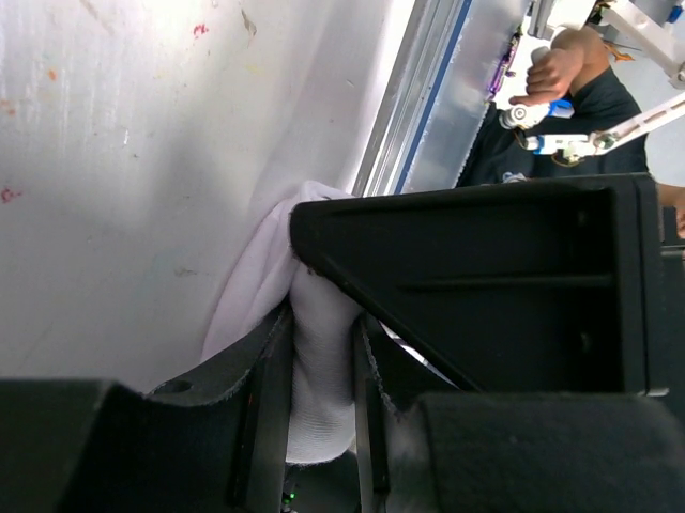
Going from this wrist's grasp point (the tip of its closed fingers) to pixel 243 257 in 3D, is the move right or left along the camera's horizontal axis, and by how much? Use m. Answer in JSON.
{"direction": "left", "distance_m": 0.024}

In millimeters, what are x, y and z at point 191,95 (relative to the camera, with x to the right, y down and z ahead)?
(-29, -32, 82)

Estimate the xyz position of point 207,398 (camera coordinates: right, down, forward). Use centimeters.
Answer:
(-2.0, 2.1, 6.3)

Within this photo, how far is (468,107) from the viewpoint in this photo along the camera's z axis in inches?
17.07

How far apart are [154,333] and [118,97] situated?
0.060 metres

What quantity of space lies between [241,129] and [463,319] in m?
0.074

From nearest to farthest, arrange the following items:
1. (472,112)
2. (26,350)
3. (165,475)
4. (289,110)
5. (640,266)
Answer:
(165,475) < (26,350) < (640,266) < (289,110) < (472,112)

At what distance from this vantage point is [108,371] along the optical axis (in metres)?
0.095

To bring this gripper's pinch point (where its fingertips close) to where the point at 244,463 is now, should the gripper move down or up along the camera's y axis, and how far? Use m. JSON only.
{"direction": "down", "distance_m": 0.018}

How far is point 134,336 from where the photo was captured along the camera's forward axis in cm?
9.8

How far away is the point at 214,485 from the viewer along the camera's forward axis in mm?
63

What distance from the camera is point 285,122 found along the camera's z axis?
12.0cm

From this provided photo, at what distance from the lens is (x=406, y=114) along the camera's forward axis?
22.8cm

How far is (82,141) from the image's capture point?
0.212ft

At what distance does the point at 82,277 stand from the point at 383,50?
0.138 m

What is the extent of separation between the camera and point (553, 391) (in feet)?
0.354

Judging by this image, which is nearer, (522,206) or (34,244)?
(34,244)

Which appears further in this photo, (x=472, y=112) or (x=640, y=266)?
(x=472, y=112)

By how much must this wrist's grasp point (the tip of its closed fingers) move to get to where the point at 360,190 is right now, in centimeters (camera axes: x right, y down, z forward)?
(1.6, -5.4, 7.1)

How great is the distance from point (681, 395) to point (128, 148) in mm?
137

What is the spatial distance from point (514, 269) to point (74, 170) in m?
0.097

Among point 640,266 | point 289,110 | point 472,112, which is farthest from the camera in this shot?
point 472,112

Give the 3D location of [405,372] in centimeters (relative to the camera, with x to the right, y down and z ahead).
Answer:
(1.3, 2.3, 8.4)

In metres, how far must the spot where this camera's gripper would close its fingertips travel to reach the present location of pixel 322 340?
0.019

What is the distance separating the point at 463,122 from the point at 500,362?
408mm

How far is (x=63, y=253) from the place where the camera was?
0.231ft

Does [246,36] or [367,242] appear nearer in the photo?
[246,36]
